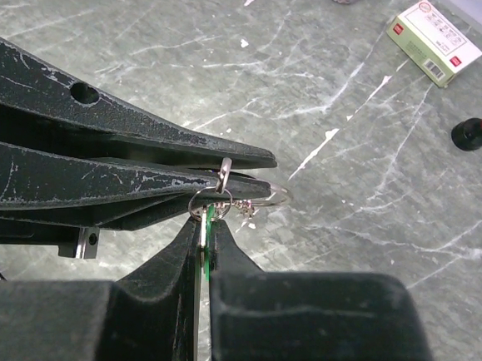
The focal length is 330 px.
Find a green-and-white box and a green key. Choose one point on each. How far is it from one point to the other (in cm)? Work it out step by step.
Green-and-white box: pixel (432, 40), depth ~ 43.2 cm
Green key: pixel (208, 219), depth ~ 14.5 cm
Difference across the image ~ 35.5 cm
Depth difference = 43.2 - 14.5 = 28.7 cm
Straight-line distance = sqrt(difference across the image**2 + depth difference**2) = sqrt(35.5**2 + 28.7**2) = 45.7 cm
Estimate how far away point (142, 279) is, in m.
0.082
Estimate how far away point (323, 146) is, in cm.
43.2
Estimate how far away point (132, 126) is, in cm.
12.0
